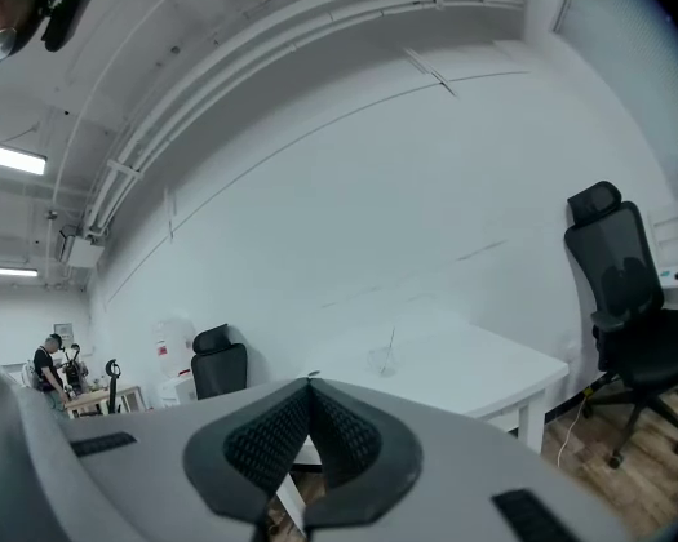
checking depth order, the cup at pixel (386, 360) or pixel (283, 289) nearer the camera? the cup at pixel (386, 360)
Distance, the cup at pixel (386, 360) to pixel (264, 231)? 101.9 centimetres
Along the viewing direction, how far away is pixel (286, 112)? 126.3 centimetres
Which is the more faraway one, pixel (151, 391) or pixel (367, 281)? pixel (151, 391)
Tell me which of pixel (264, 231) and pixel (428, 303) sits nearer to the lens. pixel (428, 303)
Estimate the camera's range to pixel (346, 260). 103.2 centimetres
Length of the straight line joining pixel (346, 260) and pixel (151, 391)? 270.4 centimetres
